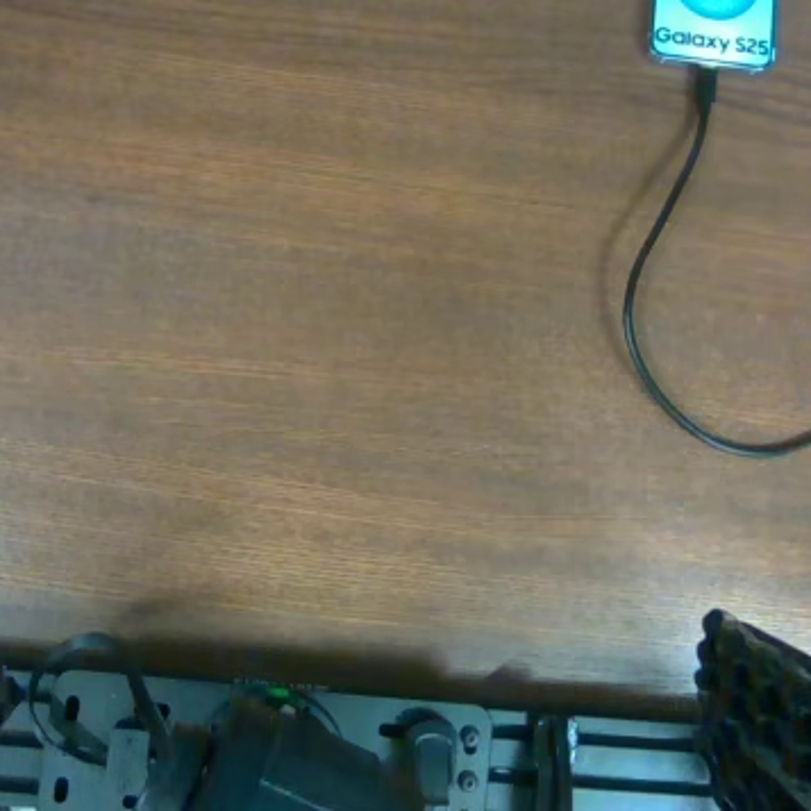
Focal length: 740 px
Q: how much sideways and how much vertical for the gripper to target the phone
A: Right by 0.194 meters, up by 0.080 meters
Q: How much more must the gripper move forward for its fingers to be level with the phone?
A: 0.381 meters
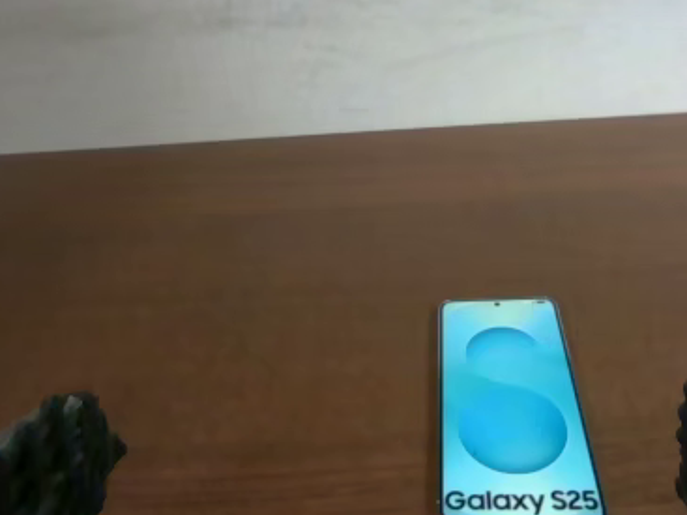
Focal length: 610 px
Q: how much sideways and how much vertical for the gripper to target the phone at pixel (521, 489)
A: Right by 0.053 meters, down by 0.151 meters
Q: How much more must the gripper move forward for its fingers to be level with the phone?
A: 0.110 meters
